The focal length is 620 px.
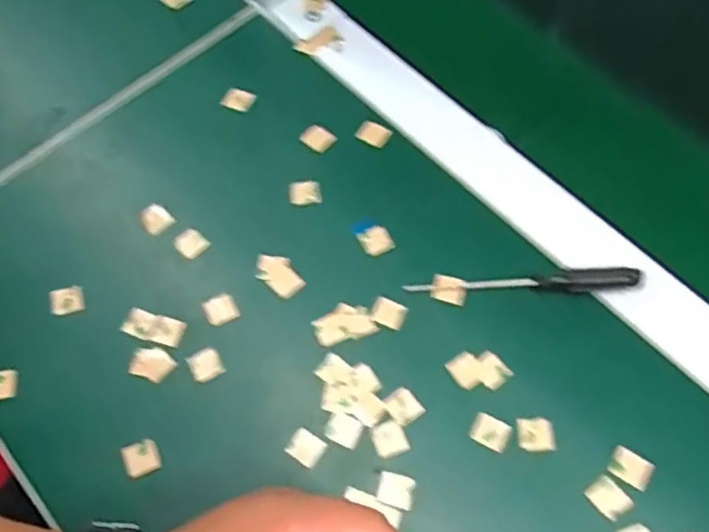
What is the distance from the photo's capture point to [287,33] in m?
0.44

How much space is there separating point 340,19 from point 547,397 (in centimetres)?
29.2

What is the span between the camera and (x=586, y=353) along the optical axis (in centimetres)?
34.4

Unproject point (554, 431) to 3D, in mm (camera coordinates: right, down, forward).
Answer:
(106, 88, 329)

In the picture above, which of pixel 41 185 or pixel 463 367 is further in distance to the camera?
pixel 41 185

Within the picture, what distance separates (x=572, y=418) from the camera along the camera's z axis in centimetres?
33.3

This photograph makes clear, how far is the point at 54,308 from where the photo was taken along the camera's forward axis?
36.5 centimetres

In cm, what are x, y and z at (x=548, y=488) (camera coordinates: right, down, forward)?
(10.0, 11.5, 32.1)

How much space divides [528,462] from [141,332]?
0.23 metres

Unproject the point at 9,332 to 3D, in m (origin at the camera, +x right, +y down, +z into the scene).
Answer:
(-0.197, 0.038, 0.357)

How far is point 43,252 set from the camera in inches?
14.89

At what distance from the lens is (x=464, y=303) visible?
1.180ft

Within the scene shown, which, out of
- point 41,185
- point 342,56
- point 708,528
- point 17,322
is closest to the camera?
point 708,528

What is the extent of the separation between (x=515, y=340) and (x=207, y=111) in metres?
0.25

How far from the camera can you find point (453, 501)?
0.32 m

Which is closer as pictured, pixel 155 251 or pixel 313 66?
pixel 155 251

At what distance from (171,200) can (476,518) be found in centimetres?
26.1

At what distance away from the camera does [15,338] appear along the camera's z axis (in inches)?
14.06

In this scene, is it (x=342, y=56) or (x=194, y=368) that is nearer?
(x=194, y=368)

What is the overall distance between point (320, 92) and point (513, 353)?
21.5cm

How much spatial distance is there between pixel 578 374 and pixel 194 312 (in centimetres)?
21.9

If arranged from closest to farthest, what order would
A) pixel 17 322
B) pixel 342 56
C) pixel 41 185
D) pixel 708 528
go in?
1. pixel 708 528
2. pixel 17 322
3. pixel 41 185
4. pixel 342 56

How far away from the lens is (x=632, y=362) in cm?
34.0
